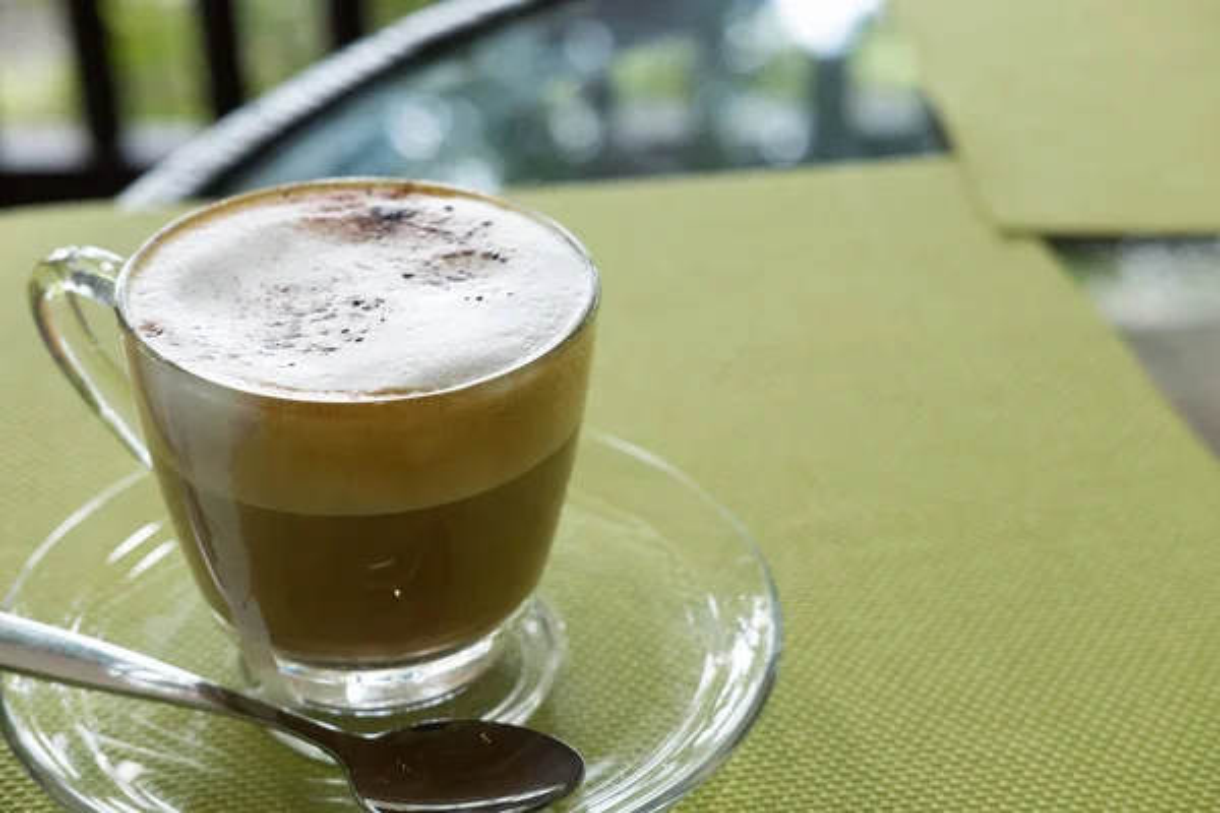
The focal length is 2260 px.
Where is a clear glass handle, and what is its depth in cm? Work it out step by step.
Location: (82, 338)
Endpoints: (57, 251), (147, 466)
Size in pixels = sqrt((147 - 57)^2 + (466 - 251)^2) = 233 px
Physical size ≈ 4.3 cm
Distance = focal length * physical size / size in pixels = 2260 * 4.3 / 233 = 41.7 cm
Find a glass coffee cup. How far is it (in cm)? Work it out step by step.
Location: (348, 419)
Endpoints: (222, 204), (491, 663)
Size in pixels = sqrt((491 - 222)^2 + (663 - 204)^2) = 532 px
Physical size ≈ 9.1 cm
Distance = focal length * physical size / size in pixels = 2260 * 9.1 / 532 = 38.7 cm
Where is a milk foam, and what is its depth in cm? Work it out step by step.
Location: (356, 293)
Endpoints: (125, 301), (592, 285)
Size in pixels = sqrt((592 - 125)^2 + (301 - 285)^2) = 467 px
Physical size ≈ 8.1 cm
Distance = focal length * physical size / size in pixels = 2260 * 8.1 / 467 = 39.2 cm
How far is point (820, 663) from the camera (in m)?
0.409
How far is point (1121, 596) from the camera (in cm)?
42.6
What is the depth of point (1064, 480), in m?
0.460
